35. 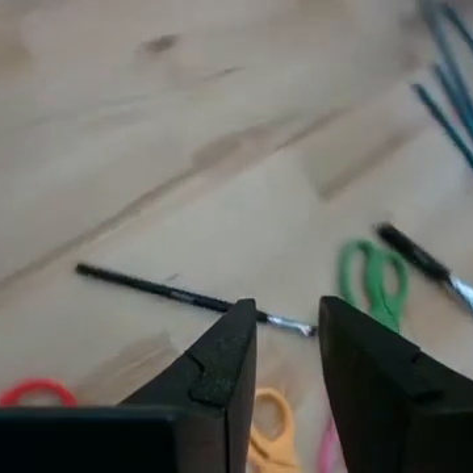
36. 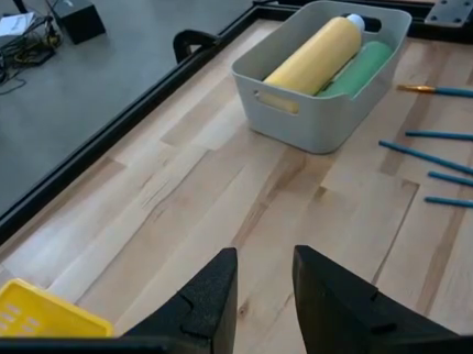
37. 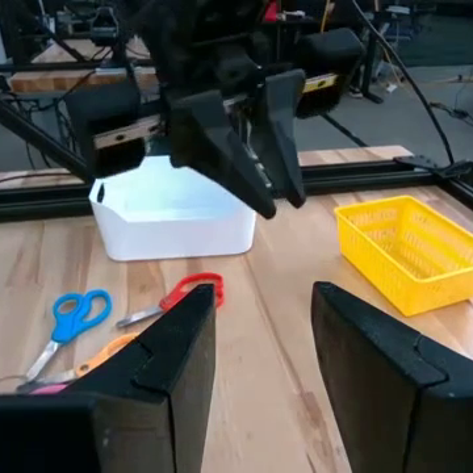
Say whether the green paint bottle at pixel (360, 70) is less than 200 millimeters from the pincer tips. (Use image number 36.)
No.
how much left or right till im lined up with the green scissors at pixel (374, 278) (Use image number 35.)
71 millimeters to the right.
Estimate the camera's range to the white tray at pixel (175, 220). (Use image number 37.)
~479 millimeters.
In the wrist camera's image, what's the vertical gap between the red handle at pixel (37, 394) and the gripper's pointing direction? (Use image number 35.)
70 millimeters down.
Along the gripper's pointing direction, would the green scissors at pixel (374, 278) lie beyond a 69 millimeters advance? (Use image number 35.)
Yes.
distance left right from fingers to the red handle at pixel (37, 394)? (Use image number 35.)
103 millimeters to the left.
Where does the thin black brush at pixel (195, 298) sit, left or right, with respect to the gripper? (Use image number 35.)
Left.
